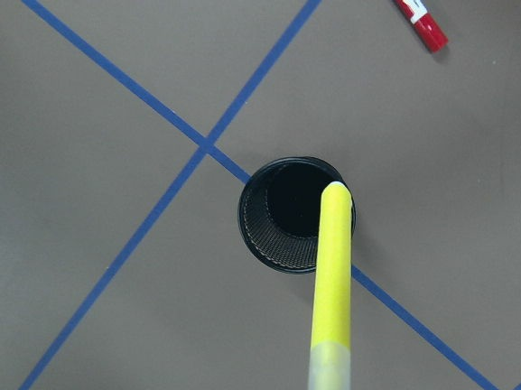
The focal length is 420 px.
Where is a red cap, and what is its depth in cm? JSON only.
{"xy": [432, 35], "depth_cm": 35.6}
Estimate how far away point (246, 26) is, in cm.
38.4
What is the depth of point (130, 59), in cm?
40.2
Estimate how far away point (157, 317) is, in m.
0.449
